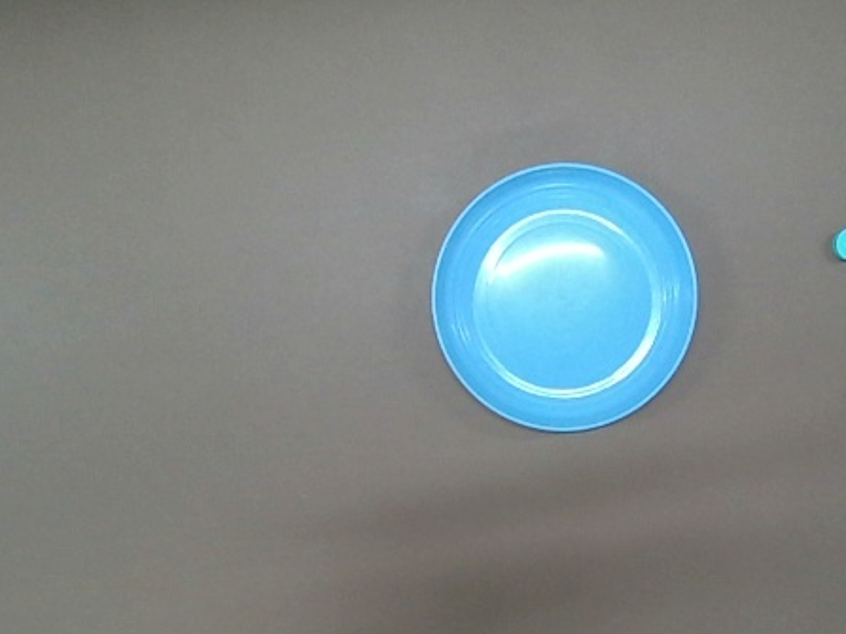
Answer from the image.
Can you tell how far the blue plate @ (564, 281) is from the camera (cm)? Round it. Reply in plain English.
The blue plate @ (564, 281) lies at roughly 56 cm from the camera.

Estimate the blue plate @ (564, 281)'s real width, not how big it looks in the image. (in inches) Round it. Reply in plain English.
The blue plate @ (564, 281) is roughly 8 in across.

